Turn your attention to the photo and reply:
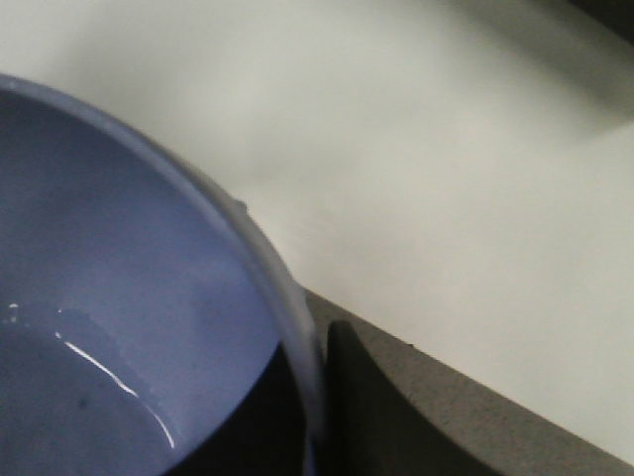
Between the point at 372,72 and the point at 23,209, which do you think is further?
the point at 372,72

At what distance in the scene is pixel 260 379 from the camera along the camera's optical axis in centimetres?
8.9

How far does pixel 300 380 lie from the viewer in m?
0.088

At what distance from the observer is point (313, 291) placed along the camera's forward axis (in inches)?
17.14

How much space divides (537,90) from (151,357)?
8.98 inches

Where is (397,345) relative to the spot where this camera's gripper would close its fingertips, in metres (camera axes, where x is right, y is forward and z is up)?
(0.069, 0.323, -0.075)

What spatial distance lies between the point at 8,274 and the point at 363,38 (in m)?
0.200

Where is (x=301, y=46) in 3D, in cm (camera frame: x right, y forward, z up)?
(-1.1, 27.4, 10.2)

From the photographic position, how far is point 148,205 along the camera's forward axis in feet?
0.461

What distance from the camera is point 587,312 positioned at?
0.370 meters

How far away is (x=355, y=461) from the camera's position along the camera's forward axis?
68 millimetres

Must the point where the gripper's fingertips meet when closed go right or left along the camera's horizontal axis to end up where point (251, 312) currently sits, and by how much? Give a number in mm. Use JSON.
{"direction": "left", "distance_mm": 21}

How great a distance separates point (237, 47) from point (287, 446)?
259 millimetres

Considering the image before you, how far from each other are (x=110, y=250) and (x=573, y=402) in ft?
1.483

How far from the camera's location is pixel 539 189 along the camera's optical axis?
0.301 m

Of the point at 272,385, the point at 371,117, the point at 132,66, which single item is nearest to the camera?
the point at 272,385

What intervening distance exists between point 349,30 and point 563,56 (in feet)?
0.356

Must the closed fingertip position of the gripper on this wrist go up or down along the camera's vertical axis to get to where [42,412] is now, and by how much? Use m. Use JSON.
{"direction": "down", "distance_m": 0.023}

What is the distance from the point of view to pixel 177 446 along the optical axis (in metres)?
0.149

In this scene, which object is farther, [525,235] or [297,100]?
[525,235]

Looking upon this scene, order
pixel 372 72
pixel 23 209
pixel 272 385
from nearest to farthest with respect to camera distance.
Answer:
pixel 272 385 < pixel 23 209 < pixel 372 72

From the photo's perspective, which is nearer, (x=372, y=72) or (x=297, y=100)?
(x=372, y=72)

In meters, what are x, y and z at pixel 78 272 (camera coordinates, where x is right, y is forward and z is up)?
(-0.074, 0.149, -0.014)

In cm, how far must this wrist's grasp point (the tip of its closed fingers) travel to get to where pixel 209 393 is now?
4.8

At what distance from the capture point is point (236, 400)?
142mm

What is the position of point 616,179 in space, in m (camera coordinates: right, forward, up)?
(0.172, 0.284, 0.028)

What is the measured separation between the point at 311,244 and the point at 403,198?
0.093 metres
